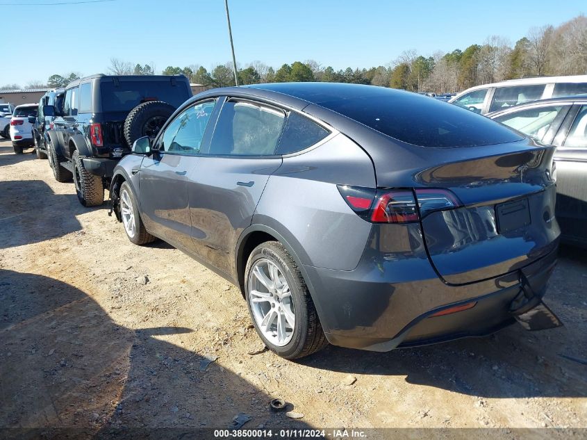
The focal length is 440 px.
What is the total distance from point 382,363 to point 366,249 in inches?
41.2

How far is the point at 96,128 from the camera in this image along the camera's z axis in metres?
6.66

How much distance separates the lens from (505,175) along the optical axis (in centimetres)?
241

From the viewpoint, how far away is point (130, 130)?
6137 millimetres

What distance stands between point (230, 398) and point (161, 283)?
75.7 inches

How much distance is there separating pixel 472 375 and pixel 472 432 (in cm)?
50

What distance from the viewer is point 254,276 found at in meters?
2.98

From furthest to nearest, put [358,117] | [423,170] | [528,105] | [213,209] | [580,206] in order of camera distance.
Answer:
[528,105] → [580,206] → [213,209] → [358,117] → [423,170]

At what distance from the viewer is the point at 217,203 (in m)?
3.23

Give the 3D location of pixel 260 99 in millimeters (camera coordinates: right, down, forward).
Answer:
(-239, -867, 3160)

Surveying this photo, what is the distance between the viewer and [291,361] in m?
2.91

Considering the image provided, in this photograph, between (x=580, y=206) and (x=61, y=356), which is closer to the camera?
(x=61, y=356)

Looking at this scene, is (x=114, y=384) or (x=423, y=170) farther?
(x=114, y=384)

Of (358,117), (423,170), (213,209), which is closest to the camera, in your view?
(423,170)

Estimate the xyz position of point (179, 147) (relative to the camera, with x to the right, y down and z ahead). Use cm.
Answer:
(-105, -67, 406)

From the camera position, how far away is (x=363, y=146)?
7.87 feet

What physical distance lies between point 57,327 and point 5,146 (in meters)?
22.5

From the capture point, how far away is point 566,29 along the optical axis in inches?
2356

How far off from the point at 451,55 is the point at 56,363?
8700cm

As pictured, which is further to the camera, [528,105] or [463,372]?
[528,105]

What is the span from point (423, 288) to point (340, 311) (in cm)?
46

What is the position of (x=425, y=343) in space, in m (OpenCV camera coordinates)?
(0.69, 0.65, 2.32)

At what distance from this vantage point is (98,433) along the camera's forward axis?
2.32m
